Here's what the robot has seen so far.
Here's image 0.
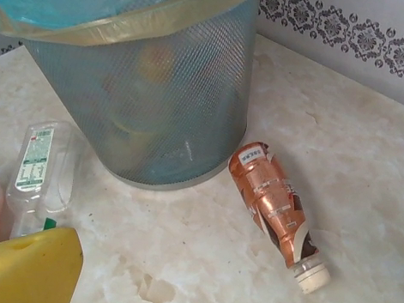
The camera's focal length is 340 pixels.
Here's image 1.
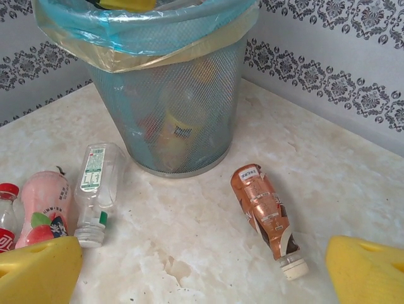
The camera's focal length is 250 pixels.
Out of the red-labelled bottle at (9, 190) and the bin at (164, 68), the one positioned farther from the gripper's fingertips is the red-labelled bottle.
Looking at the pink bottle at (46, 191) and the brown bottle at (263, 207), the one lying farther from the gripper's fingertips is the pink bottle.
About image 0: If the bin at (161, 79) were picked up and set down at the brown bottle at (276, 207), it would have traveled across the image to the right.
